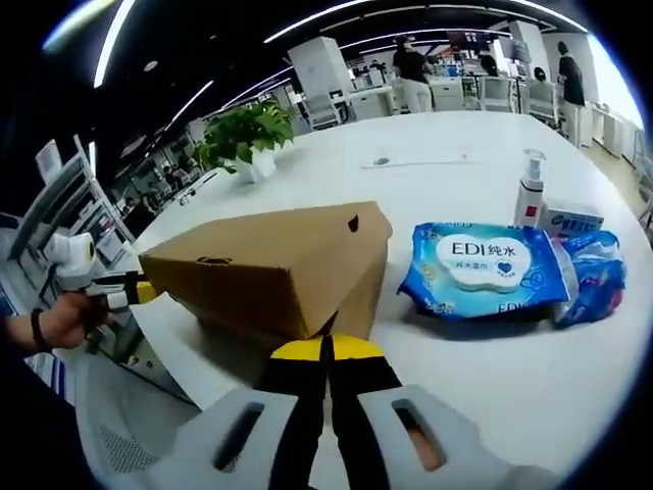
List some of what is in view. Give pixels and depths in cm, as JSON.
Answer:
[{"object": "white table", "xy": [479, 356], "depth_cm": 13.9}]

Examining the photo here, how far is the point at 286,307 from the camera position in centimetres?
9.8

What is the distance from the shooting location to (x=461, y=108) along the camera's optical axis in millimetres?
1982

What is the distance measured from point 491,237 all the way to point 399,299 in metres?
0.13

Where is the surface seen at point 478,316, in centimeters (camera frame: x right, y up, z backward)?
(12.7, -6.4, -14.1)

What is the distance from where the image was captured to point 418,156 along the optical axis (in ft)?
1.54

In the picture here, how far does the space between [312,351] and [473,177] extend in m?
0.42

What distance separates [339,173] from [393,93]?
2814 mm

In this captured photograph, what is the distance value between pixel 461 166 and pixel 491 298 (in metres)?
0.35

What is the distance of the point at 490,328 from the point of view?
15.2 cm

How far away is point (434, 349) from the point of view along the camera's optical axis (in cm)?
16.5

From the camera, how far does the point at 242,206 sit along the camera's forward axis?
600 millimetres

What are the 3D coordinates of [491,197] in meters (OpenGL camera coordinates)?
(0.276, 0.074, -0.280)

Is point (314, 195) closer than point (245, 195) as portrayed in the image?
Yes

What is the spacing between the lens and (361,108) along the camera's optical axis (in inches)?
104.57

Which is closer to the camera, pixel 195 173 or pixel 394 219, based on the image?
pixel 394 219

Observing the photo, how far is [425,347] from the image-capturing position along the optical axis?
0.555 feet

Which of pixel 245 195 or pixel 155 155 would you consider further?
pixel 155 155
